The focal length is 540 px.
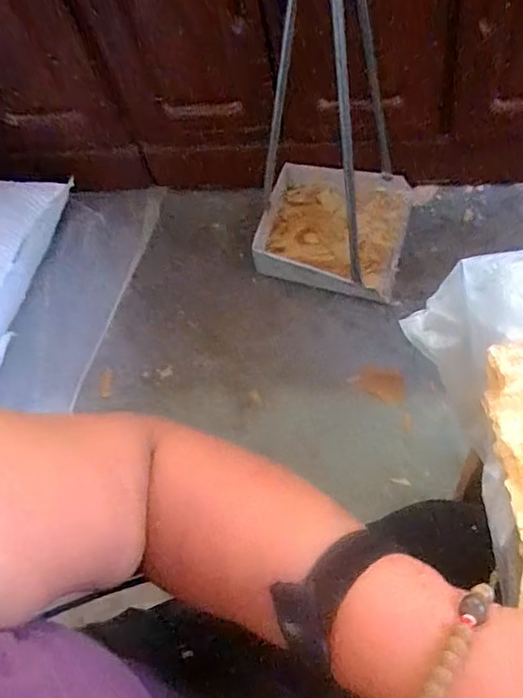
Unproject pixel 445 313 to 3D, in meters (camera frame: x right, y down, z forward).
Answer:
(0.158, -0.030, 0.446)

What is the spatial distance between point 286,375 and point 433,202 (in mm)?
512

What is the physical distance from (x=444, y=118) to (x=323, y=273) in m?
0.378

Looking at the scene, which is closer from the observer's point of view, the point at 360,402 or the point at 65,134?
the point at 360,402

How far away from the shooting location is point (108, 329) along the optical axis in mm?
1133

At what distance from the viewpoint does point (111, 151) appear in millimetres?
1207

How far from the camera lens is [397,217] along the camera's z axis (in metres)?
1.154

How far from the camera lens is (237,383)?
1025 mm

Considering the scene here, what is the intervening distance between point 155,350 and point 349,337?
394mm

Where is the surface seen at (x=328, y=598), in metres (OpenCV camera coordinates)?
(0.031, 0.116, 0.236)

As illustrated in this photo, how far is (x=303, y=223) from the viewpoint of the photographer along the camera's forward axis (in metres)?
1.140

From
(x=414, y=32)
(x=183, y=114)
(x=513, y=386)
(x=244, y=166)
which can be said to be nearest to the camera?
(x=513, y=386)

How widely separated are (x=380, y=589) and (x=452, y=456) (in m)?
0.647

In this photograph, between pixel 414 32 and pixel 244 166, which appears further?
pixel 244 166

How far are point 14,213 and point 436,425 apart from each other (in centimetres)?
95.6

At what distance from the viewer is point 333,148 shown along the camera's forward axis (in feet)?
3.729

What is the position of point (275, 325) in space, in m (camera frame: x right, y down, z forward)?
(0.033, -0.042, 1.066)

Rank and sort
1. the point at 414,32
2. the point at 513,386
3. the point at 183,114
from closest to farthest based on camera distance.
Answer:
1. the point at 513,386
2. the point at 414,32
3. the point at 183,114

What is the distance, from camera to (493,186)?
1151mm

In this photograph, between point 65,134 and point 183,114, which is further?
point 65,134

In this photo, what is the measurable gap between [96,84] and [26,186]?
317 millimetres

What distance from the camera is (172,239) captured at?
4.070 feet

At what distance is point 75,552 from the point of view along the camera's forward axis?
0.250 metres
